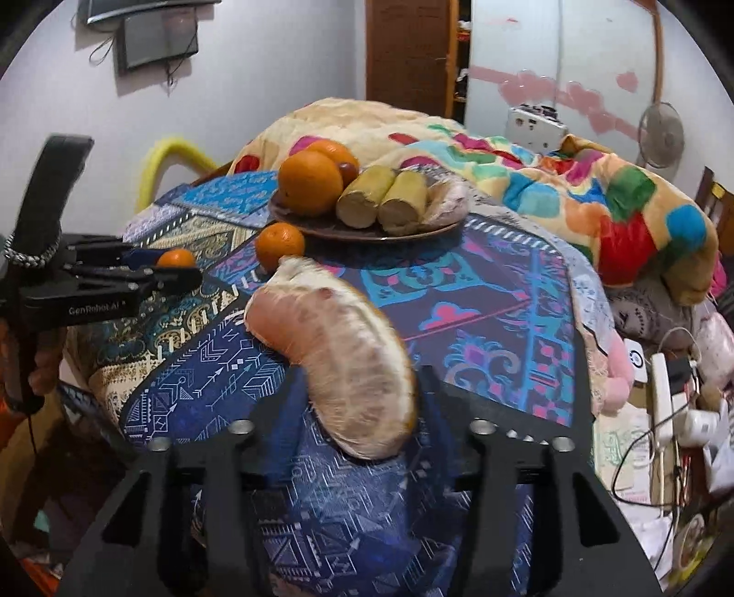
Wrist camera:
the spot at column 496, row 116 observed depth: 1454 millimetres
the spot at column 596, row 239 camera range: 369 millimetres
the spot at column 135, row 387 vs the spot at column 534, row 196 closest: the spot at column 135, row 387
